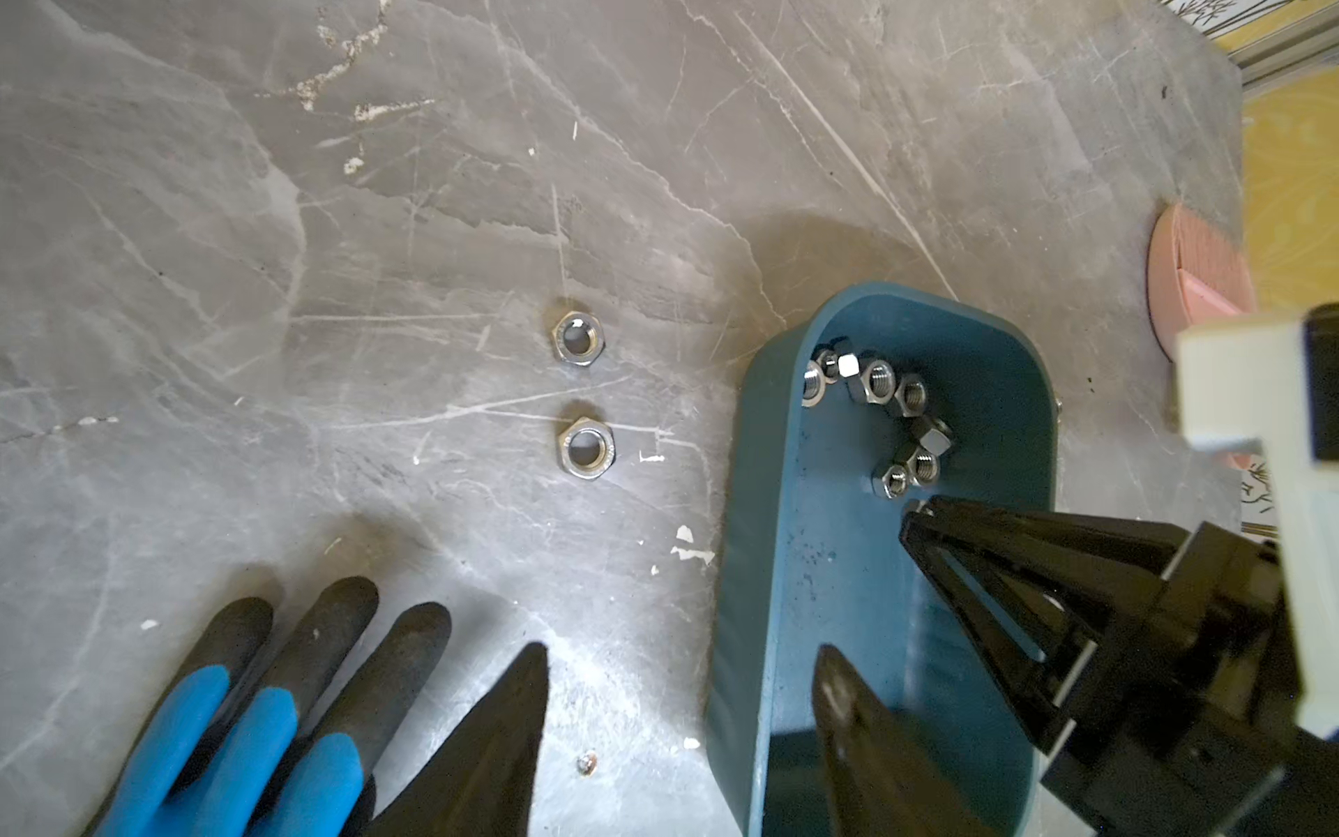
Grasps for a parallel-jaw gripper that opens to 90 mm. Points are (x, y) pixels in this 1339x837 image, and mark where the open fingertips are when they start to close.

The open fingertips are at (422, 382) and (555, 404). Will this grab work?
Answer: No

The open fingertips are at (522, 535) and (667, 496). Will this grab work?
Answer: No

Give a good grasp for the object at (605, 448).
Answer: [[569, 502], [596, 396]]

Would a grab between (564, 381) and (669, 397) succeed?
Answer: No

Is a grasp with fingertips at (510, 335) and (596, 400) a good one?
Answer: No

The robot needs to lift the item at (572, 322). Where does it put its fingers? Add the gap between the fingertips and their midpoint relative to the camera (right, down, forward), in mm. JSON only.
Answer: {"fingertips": [[544, 299], [607, 382]], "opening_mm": 44, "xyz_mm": [-43, -27, 209]}

